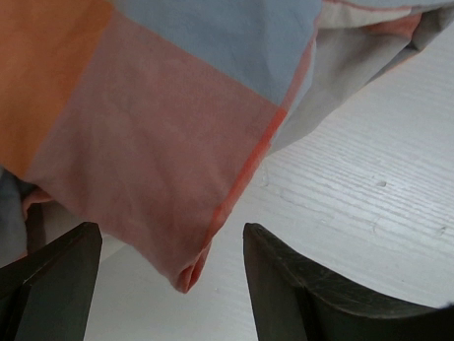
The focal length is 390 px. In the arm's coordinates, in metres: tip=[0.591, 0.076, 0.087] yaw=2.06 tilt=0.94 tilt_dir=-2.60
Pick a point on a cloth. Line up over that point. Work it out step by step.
Cloth: pixel (127, 80)
Where the gripper would land: (168, 230)
Offset right in the picture ≈ -0.017 m
Offset up in the picture ≈ 0.060 m
Picture right, in the arm's axes = (cos(yaw), sin(yaw)) = (cos(2.06), sin(2.06)) = (-0.470, 0.883)
Picture up, in the arm's axes = (-sin(yaw), cos(yaw)) = (-0.883, -0.470)
Move = offset right × picture right + offset up × picture up = -0.017 × (-0.470, 0.883) + 0.060 × (-0.883, -0.470) = (-0.045, -0.043) m
New position = tip + move = (0.591, 0.076) + (-0.045, -0.043) = (0.546, 0.033) m
Length of the move = √((-0.045)² + (-0.043)²) = 0.062 m
Already lined up (within 0.02 m)? 0.062 ≥ 0.02, so no
